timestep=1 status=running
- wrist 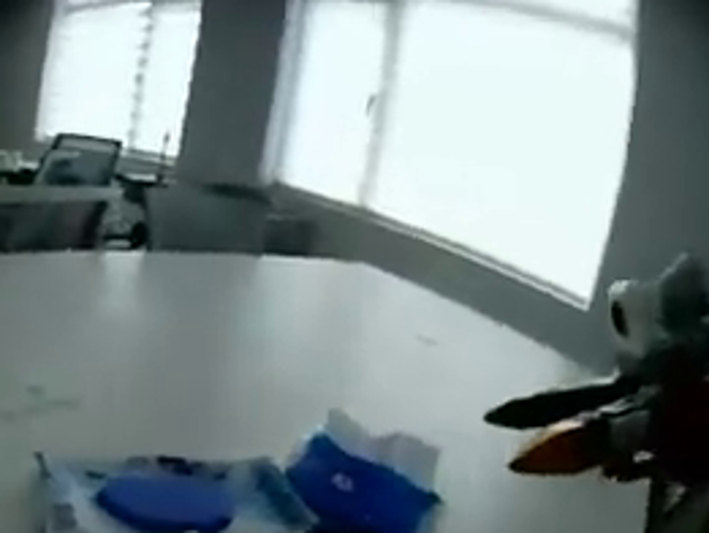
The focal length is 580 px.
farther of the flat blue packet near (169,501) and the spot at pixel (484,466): spot at pixel (484,466)
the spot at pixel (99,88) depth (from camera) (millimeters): 4058
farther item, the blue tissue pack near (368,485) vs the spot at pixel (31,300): spot at pixel (31,300)
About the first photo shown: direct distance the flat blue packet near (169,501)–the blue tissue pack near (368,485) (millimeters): 181
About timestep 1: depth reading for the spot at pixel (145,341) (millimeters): 702
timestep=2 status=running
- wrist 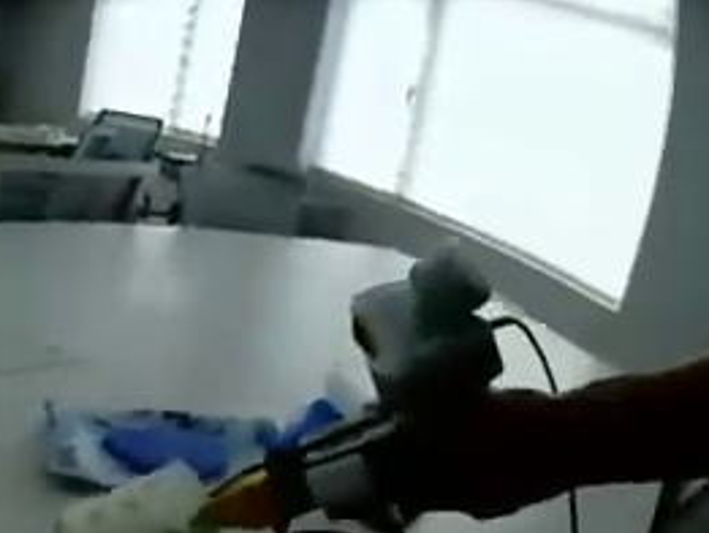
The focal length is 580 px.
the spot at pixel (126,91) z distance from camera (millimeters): 4311
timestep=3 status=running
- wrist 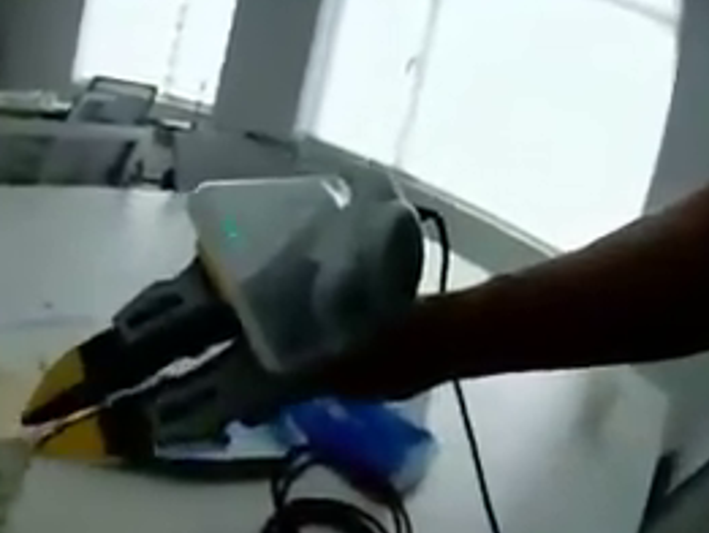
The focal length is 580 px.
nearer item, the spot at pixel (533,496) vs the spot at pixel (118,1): spot at pixel (533,496)
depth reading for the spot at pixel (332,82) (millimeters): 3188
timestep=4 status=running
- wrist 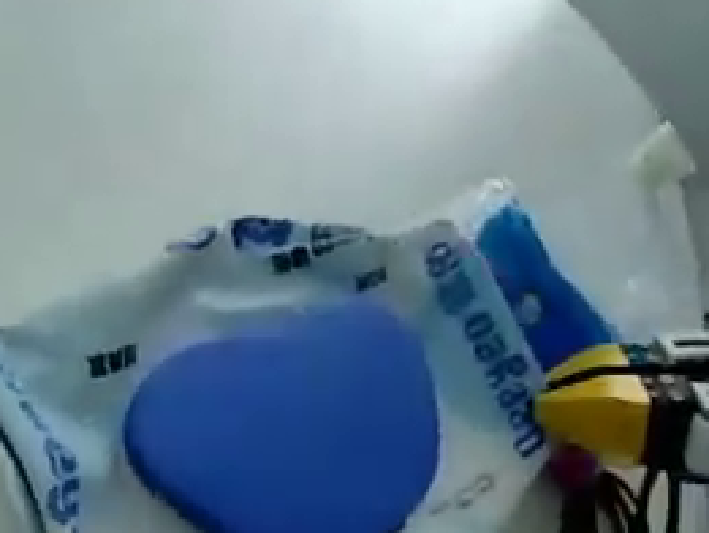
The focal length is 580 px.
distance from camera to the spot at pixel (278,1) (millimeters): 342
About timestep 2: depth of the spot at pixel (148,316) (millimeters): 699
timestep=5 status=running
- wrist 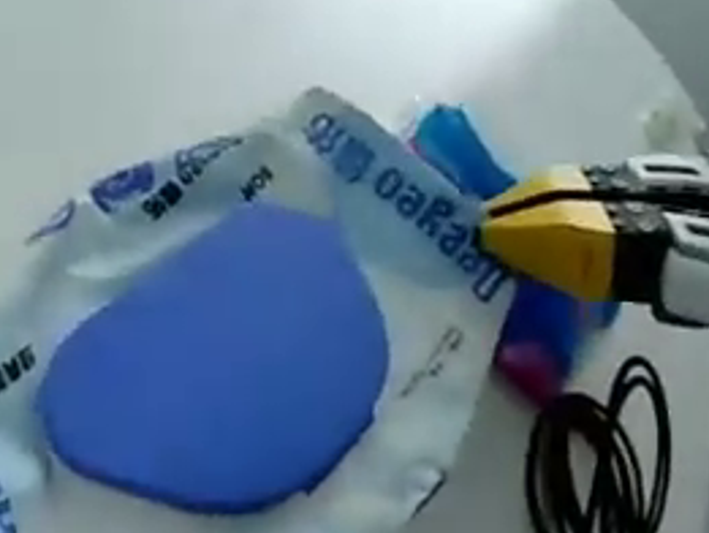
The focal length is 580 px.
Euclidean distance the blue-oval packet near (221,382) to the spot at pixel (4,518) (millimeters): 76
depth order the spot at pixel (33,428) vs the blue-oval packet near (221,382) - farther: blue-oval packet near (221,382)
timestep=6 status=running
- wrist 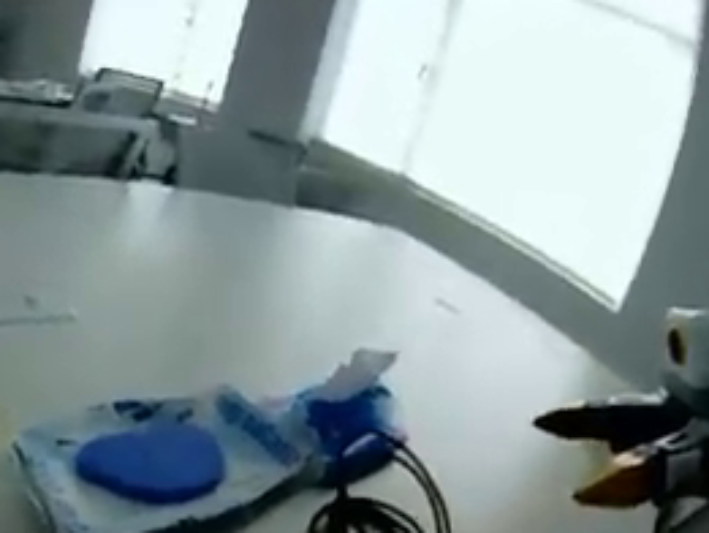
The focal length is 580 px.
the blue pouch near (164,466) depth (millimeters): 334
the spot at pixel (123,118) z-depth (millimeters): 1202
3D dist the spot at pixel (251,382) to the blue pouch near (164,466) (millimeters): 178
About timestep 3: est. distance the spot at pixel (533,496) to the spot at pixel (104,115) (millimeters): 1930
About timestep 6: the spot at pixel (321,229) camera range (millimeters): 1207
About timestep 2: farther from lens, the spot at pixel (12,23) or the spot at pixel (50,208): spot at pixel (12,23)
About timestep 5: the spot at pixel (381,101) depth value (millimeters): 318
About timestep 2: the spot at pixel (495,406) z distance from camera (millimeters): 299
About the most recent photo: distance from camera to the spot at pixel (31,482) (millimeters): 271
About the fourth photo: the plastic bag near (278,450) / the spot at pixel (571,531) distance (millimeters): 195
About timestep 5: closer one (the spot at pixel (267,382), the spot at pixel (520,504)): spot at pixel (267,382)
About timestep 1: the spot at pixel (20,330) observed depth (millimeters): 626
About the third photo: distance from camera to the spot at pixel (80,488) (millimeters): 329
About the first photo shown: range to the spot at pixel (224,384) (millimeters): 641
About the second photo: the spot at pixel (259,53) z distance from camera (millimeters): 3410
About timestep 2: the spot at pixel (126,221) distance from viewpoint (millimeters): 1320
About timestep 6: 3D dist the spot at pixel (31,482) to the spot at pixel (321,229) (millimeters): 963
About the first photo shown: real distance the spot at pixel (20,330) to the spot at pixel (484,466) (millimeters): 594
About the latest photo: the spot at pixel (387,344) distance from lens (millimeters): 735
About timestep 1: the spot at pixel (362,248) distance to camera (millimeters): 2869
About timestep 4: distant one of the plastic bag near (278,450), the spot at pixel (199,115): spot at pixel (199,115)
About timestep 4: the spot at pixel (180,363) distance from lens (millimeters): 156
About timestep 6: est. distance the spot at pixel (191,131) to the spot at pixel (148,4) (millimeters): 3153
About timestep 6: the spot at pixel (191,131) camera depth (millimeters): 1537
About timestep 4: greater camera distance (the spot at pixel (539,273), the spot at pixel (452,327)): spot at pixel (539,273)
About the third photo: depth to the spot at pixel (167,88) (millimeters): 3911
